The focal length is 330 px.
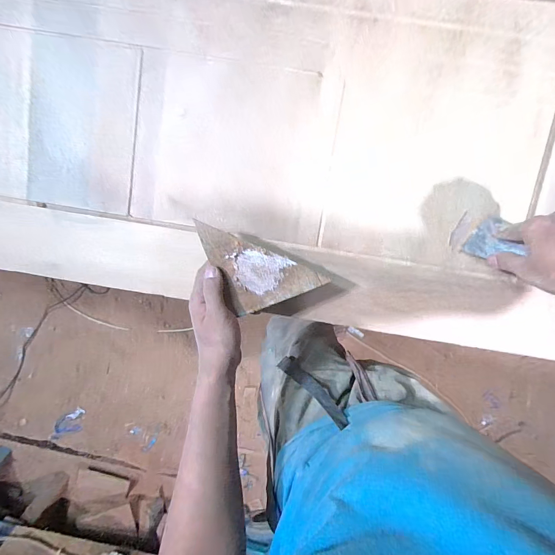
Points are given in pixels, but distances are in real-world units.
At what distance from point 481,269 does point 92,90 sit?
0.61 meters

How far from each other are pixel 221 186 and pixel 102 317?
44.73 inches

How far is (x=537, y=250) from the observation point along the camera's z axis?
342 millimetres

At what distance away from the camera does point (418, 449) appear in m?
0.32

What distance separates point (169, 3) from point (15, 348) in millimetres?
1531

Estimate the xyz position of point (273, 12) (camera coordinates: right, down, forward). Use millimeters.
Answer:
(-6, -355, 441)

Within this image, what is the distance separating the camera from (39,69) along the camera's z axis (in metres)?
0.47

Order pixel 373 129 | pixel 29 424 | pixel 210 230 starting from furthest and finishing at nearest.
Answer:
pixel 29 424
pixel 373 129
pixel 210 230

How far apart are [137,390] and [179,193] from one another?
4.038ft

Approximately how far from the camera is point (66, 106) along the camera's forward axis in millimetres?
477

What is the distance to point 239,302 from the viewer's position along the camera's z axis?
40.9 cm

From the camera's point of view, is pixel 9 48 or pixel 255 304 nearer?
pixel 255 304

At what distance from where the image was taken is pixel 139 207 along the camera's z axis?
492 millimetres

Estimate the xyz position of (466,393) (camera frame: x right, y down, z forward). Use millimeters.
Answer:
(852, 522, 1484)

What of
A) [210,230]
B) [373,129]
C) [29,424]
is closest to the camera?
[210,230]

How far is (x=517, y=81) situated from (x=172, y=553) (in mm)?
699

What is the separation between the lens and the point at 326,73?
0.45 meters

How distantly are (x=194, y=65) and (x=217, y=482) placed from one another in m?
0.53

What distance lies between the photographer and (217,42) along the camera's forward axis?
0.45 metres

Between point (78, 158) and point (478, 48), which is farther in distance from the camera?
point (78, 158)

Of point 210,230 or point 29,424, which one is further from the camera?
point 29,424

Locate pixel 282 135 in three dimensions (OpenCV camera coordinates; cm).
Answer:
(0.7, -20.1, 46.6)

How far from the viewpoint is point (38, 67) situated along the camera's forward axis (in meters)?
0.47
